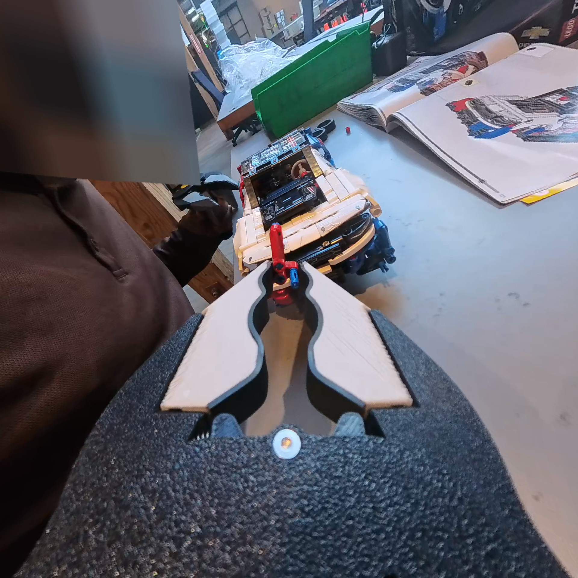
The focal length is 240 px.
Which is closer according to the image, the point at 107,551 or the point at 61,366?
the point at 107,551

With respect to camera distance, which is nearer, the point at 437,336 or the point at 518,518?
the point at 518,518

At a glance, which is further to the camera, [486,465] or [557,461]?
[557,461]

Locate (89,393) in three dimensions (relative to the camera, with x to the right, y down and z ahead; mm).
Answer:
(-156, 82, 190)

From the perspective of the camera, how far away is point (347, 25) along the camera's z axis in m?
1.056

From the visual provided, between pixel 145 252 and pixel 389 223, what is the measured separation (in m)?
0.305

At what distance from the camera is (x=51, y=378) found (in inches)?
6.58

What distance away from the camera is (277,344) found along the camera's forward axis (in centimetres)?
21.3

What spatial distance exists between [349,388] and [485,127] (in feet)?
1.147

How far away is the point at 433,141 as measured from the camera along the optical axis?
0.913 ft

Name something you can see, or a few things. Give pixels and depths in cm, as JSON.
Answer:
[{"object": "green bin", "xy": [312, 84], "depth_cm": 56.4}, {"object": "open instruction booklet", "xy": [488, 125], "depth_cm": 26.8}, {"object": "car", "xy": [308, 215], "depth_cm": 19.1}]

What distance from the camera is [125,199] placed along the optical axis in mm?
904

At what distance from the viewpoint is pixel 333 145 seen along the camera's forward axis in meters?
0.447

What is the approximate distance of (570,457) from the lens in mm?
105

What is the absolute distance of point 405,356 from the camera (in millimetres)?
77

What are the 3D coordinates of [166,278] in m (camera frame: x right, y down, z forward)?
(-0.173, -0.015, 0.343)

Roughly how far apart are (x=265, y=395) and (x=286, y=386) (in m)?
0.117
